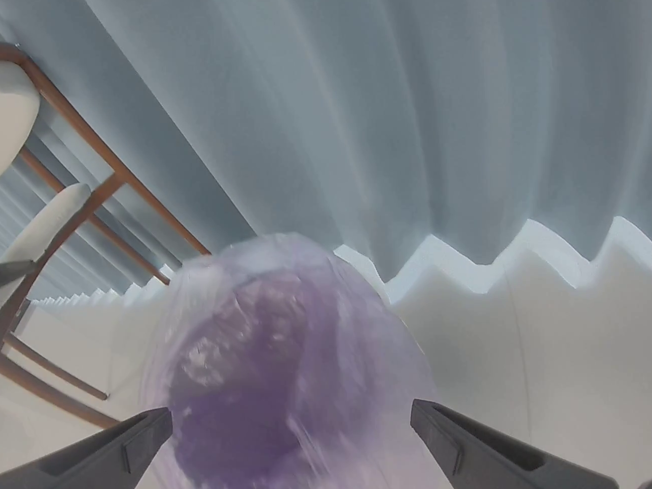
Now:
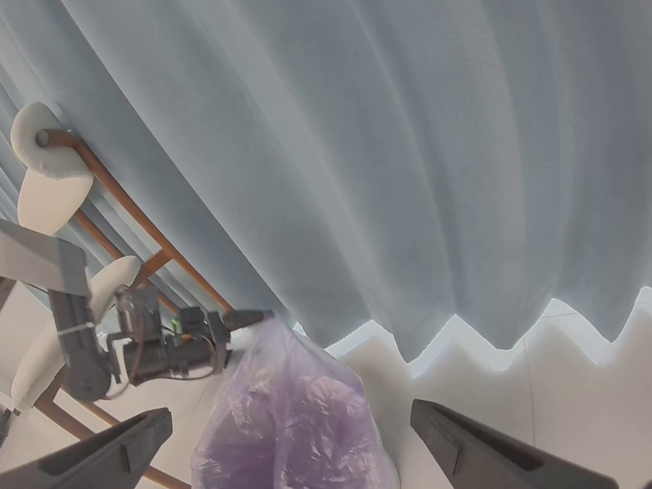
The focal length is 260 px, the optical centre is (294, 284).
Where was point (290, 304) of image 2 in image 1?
[258, 226]
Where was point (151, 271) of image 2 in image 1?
[100, 200]
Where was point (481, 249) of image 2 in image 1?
[463, 155]
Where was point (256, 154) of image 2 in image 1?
[222, 54]
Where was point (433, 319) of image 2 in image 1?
[410, 236]
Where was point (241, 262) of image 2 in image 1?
[202, 187]
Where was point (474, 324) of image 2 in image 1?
[452, 244]
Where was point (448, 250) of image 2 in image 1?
[428, 158]
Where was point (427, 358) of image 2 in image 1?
[405, 279]
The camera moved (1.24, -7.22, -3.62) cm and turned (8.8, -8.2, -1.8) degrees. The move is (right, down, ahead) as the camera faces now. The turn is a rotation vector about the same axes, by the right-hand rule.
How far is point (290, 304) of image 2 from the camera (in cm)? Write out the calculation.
Same point in image 1: (258, 226)
Lens distortion: small
Corrected for the turn = (258, 226) rotated by (-8.8, 8.2, 1.8) degrees = (297, 267)
Shift in y = 267 − 304 = -37 px
Pixels from centre = 267 − 284 = -17 px
Depth = (focal length × move down − pixels from centre × move ahead) ÷ shift = (260 × (-7.22) − (-17) × (-3.62)) ÷ (-37) = (-1877.2 − 61.54) ÷ (-37) = -1938.74 ÷ (-37) = 52.4 cm
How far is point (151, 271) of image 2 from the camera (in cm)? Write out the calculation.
Same point in image 1: (100, 200)
Lens distortion: too large to triangulate
Estimated depth ≈ 51.4 cm
